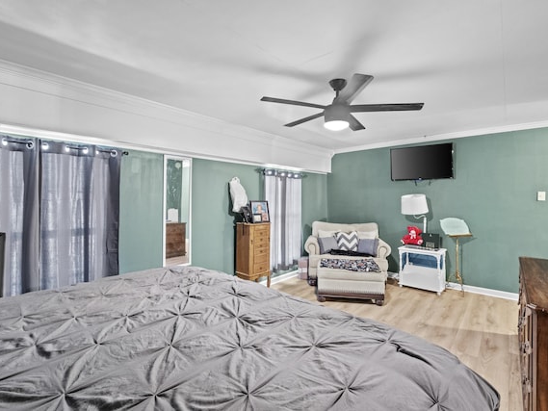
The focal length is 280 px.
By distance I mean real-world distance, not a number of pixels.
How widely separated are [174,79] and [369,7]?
1759 millimetres

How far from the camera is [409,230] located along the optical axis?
441 centimetres

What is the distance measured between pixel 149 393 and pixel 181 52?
2.15 m

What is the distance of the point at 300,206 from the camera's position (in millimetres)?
5349

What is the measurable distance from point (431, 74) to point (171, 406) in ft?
9.38

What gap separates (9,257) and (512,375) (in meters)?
4.24

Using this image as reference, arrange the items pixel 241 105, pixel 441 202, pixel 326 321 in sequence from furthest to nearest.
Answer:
1. pixel 441 202
2. pixel 241 105
3. pixel 326 321

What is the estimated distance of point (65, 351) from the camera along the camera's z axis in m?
1.22

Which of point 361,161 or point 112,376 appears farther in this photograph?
point 361,161

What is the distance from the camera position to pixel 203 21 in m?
1.78

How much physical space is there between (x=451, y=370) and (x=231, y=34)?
2.21 m

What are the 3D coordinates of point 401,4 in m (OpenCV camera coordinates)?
(0.71, -1.13, 1.54)

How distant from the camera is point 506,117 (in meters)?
3.48

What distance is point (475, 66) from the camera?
2.23 m

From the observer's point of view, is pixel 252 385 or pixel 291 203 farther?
pixel 291 203

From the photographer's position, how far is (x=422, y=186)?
4614mm

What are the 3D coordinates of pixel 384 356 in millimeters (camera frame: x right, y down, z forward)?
(465, 631, 1154)

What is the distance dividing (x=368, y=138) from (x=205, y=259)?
329 cm

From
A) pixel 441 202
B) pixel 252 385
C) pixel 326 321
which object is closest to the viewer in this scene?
pixel 252 385

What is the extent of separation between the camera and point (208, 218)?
156 inches

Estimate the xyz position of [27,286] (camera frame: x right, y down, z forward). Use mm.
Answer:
(-2150, 708, 2571)

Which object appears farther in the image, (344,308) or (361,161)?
(361,161)

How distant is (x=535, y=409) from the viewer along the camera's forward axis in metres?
1.29
